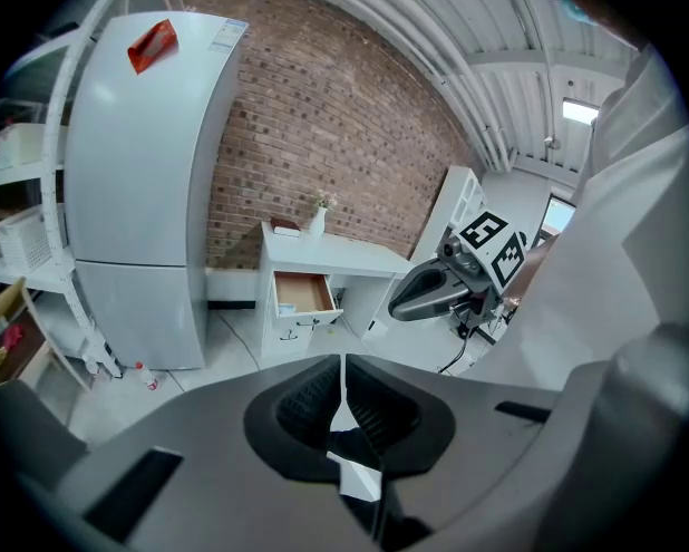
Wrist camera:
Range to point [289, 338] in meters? Roughly 1.15 meters.
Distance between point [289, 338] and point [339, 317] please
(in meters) Roughly 0.82 meters.
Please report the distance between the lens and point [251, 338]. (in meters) Roughly 1.24 meters.
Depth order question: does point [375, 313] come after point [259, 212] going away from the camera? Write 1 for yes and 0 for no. 1
